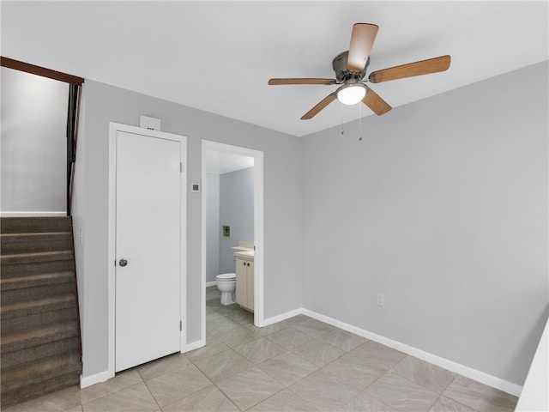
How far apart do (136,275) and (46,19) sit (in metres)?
1.93

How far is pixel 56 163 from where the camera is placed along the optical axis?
163 inches

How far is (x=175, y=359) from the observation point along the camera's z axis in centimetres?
264

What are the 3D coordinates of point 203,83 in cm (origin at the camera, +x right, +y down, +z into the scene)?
(-61, -105, 238)

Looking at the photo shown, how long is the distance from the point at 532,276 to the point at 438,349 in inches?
39.8

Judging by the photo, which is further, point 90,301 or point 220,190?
point 220,190

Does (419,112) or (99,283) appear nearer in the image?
(99,283)

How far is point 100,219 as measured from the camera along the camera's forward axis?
232 centimetres

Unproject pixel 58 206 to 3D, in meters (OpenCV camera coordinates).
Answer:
(-3.21, 0.01, 4.12)

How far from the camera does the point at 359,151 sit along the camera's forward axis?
324 centimetres

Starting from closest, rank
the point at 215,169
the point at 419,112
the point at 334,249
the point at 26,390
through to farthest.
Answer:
the point at 26,390, the point at 419,112, the point at 334,249, the point at 215,169

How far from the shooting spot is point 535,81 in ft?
6.89

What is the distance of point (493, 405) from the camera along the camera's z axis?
200 centimetres

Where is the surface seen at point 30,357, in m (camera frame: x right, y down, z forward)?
(-1.95, 1.21, 2.21)

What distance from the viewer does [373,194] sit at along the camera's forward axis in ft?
10.2

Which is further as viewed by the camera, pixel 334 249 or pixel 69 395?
pixel 334 249

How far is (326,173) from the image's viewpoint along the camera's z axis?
3613 mm

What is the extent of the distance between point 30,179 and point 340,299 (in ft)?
15.1

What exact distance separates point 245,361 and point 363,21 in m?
2.84

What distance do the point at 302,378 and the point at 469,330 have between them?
1.49 meters

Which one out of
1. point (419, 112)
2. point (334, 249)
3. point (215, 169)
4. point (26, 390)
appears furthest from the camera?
point (215, 169)

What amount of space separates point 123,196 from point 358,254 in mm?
2522

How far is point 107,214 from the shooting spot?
92.4 inches
